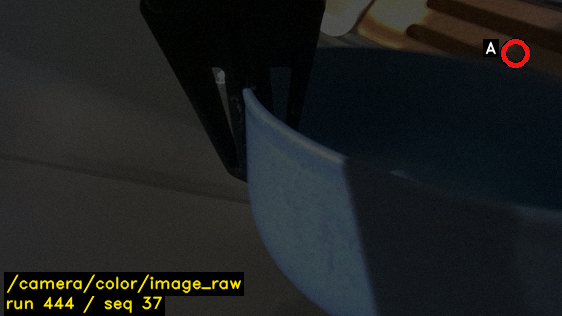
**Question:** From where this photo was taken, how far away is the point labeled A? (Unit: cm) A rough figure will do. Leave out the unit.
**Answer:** 17

